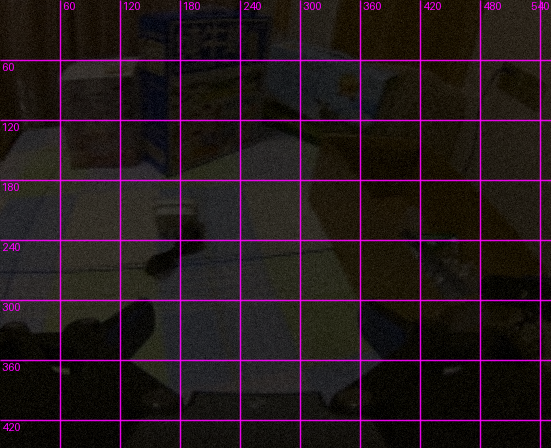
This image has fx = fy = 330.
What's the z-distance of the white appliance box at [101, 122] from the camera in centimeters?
50.5

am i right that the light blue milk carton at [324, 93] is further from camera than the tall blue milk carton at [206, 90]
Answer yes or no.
yes

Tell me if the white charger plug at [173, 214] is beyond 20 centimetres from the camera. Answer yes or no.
yes

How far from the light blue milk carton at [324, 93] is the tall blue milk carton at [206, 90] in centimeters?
27.0

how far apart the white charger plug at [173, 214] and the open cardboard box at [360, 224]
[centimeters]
24.4

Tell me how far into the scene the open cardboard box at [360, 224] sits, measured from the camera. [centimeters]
41.6

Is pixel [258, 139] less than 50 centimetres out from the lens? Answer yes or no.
no

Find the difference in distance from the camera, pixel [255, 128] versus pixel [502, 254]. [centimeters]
27.6

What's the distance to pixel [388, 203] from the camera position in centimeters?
61.6

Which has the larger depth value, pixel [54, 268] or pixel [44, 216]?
pixel [44, 216]

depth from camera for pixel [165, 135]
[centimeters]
52.0

